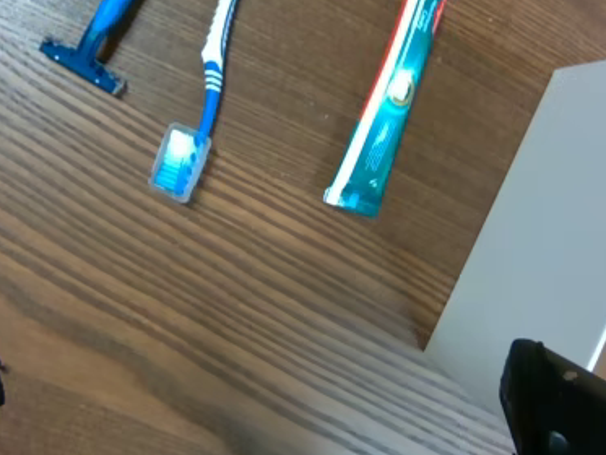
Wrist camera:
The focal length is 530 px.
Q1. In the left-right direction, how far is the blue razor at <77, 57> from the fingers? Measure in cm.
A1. 8.5 centimetres to the left.

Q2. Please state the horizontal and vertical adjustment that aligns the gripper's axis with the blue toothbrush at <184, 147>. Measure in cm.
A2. 3.4 centimetres to the left, 3.0 centimetres down.

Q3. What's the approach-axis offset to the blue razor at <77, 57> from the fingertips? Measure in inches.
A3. 7.3 inches.

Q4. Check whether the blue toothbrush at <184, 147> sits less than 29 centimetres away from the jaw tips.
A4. Yes.

